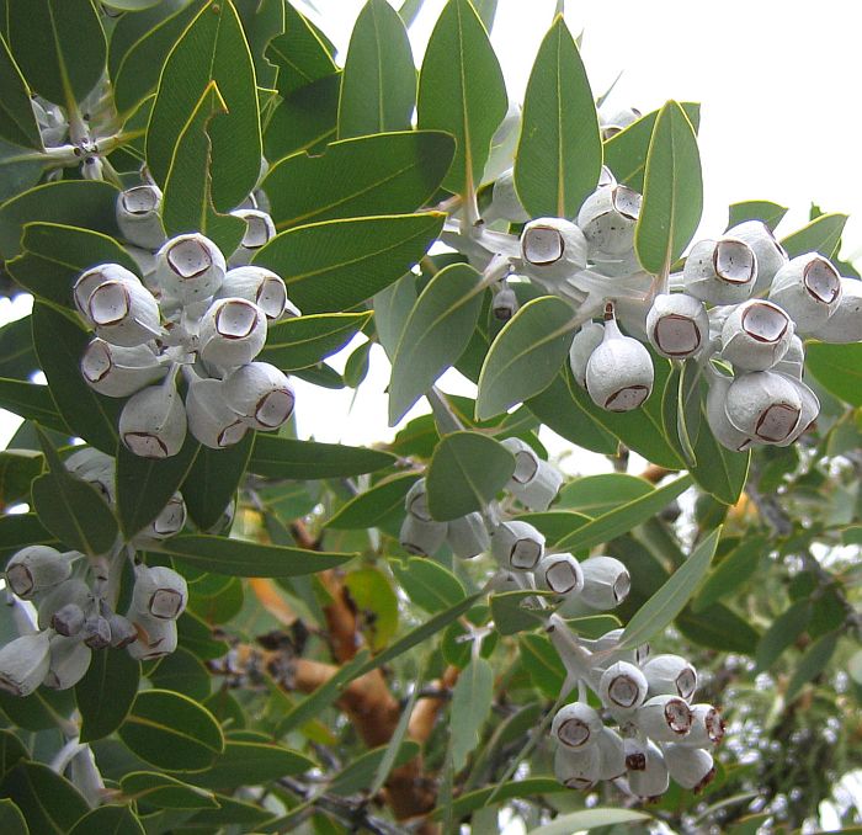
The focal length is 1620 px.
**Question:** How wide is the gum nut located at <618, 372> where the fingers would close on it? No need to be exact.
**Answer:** The gum nut located at <618, 372> has a width of 2 cm.

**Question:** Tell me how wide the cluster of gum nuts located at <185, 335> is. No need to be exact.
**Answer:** The real width of the cluster of gum nuts located at <185, 335> is roughly 6 cm.

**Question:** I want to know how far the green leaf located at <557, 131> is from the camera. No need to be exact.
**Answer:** The estimated depth of the green leaf located at <557, 131> from the camera is 51 cm.

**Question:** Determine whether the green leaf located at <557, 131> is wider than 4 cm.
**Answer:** no

